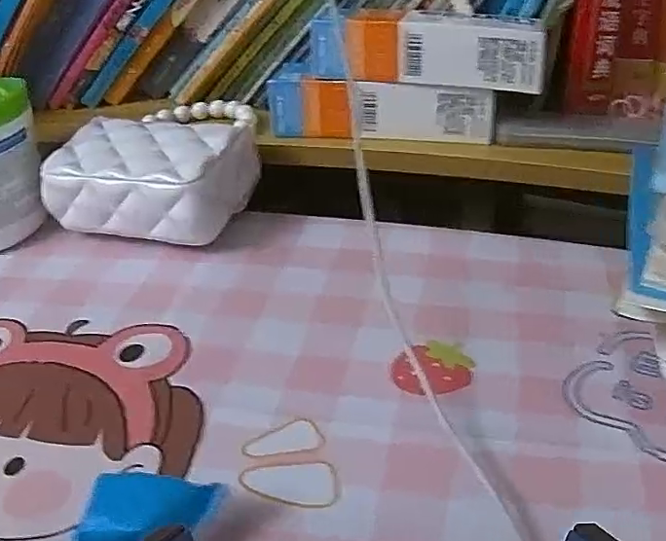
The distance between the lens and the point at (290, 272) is 407 mm.
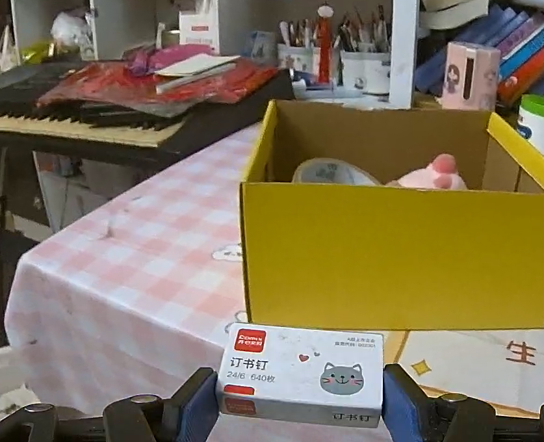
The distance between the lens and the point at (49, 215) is 1535 mm.
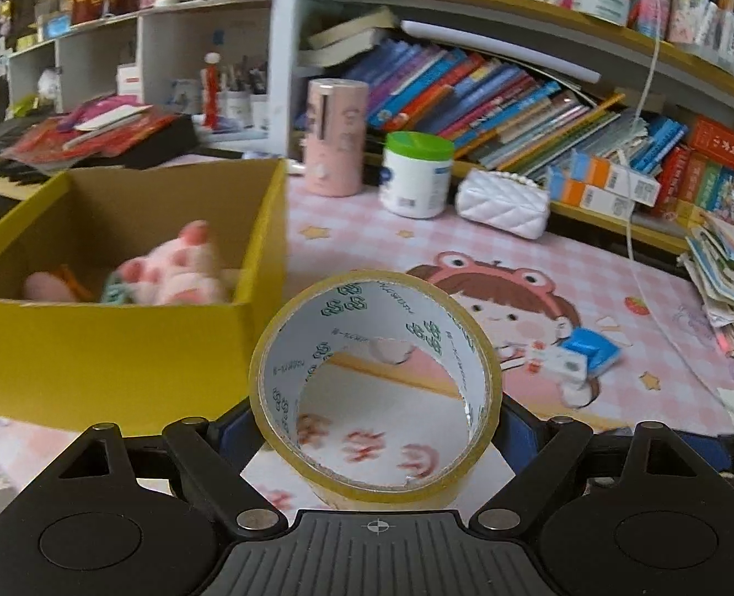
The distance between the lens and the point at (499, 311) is 389 mm.
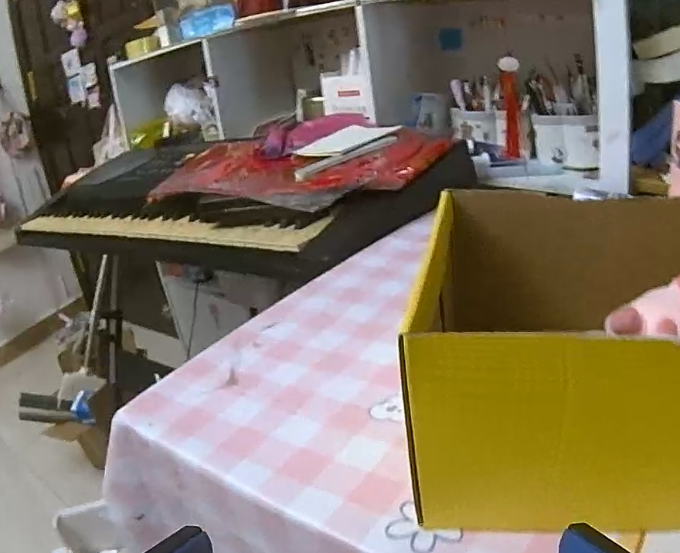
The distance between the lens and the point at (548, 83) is 876 mm.
